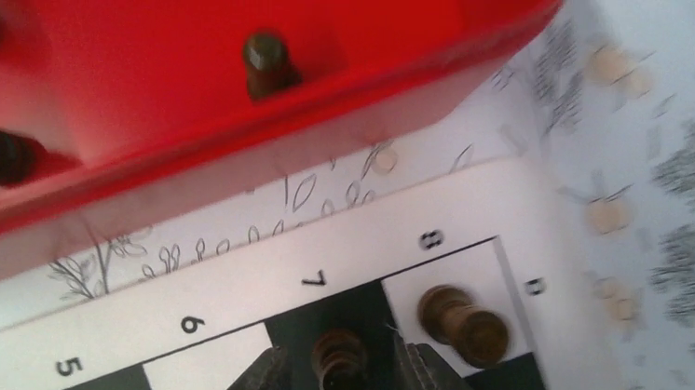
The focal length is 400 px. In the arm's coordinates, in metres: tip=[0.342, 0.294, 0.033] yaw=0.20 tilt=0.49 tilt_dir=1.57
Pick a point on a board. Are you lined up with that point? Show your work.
Board: at (104, 374)
Spot straight below the gripper: (351, 368)
Gap right in the image: about -0.070 m
Gap up in the image: about -0.007 m
Image right, in the arm's axes = (cos(yaw), sin(yaw)) = (cos(0.20), sin(0.20)) = (0.980, 0.199)
Image up, in the arm's axes = (-sin(yaw), cos(yaw)) = (-0.199, 0.980)
Move = gap right * image right + gap up * image up = -0.070 * (0.980, 0.199) + (-0.007) * (-0.199, 0.980) = (-0.067, -0.021) m
Goal = tip + move = (0.342, 0.294) + (-0.067, -0.021) = (0.275, 0.273) m
Distance to move = sqrt((-0.067)^2 + (-0.021)^2) = 0.070 m
Lined up (within 0.02 m)? 0.070 >= 0.02, so no
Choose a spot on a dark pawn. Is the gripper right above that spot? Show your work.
Dark pawn: at (271, 73)
Spot straight below the gripper: (351, 368)
Gap right in the image: about -0.019 m
Gap up in the image: about 0.069 m
Image right, in the arm's axes = (cos(yaw), sin(yaw)) = (cos(0.20), sin(0.20)) = (0.980, 0.199)
Image up, in the arm's axes = (-sin(yaw), cos(yaw)) = (-0.199, 0.980)
Move = gap right * image right + gap up * image up = -0.019 * (0.980, 0.199) + 0.069 * (-0.199, 0.980) = (-0.032, 0.064) m
Goal = tip + move = (0.342, 0.294) + (-0.032, 0.064) = (0.310, 0.358) m
Distance to move = sqrt((-0.032)^2 + 0.064^2) = 0.072 m
Lined up (within 0.02 m)? 0.072 >= 0.02, so no
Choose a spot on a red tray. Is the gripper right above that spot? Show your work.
Red tray: at (110, 78)
Spot straight below the gripper: (351, 368)
Gap right in the image: about -0.066 m
Gap up in the image: about 0.077 m
Image right, in the arm's axes = (cos(yaw), sin(yaw)) = (cos(0.20), sin(0.20)) = (0.980, 0.199)
Image up, in the arm's axes = (-sin(yaw), cos(yaw)) = (-0.199, 0.980)
Move = gap right * image right + gap up * image up = -0.066 * (0.980, 0.199) + 0.077 * (-0.199, 0.980) = (-0.080, 0.062) m
Goal = tip + move = (0.342, 0.294) + (-0.080, 0.062) = (0.262, 0.356) m
Distance to move = sqrt((-0.080)^2 + 0.062^2) = 0.101 m
Lined up (within 0.02 m)? 0.101 >= 0.02, so no
